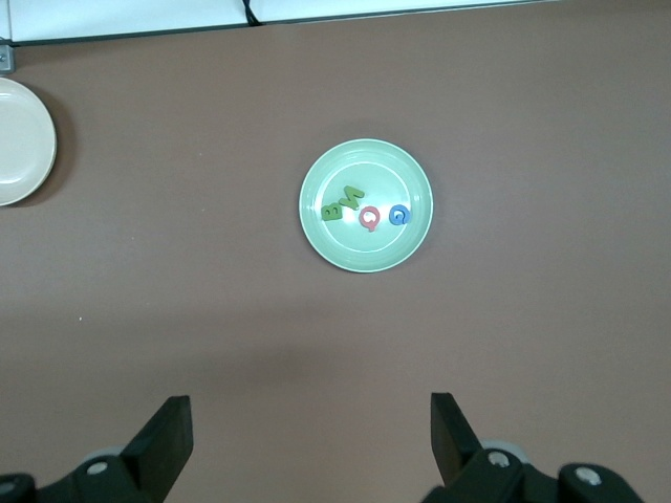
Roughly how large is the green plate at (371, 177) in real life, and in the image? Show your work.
Physical size: about 19.8 cm
Edge pixels: (299, 205), (432, 205)
Size in the image = 432 - 299 = 133 px
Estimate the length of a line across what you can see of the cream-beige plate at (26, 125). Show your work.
Physical size: about 16.5 cm
Edge pixels: (28, 89), (28, 195)
Size in the image = 195 - 89 = 106 px
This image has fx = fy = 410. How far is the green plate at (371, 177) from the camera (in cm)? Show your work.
Distance from the camera = focal length * physical size / size in the image = 410 * 19.8 / 133 = 61.0 cm
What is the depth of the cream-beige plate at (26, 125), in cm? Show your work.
Distance from the camera = focal length * physical size / size in the image = 410 * 16.5 / 106 = 63.8 cm
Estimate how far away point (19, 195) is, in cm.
62.5
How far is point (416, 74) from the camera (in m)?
0.620
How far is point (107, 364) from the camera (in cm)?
64.0
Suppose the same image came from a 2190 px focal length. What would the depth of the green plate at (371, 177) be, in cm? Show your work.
Distance from the camera = focal length * physical size / size in the image = 2190 * 19.8 / 133 = 326.0 cm
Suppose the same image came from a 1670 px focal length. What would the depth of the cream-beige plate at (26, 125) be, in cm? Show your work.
Distance from the camera = focal length * physical size / size in the image = 1670 * 16.5 / 106 = 260.0 cm
